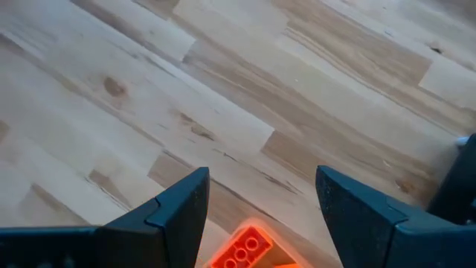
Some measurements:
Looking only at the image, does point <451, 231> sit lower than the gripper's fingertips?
Yes.
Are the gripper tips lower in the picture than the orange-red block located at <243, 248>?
No.
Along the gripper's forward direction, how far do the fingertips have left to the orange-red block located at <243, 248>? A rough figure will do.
0.09 metres.
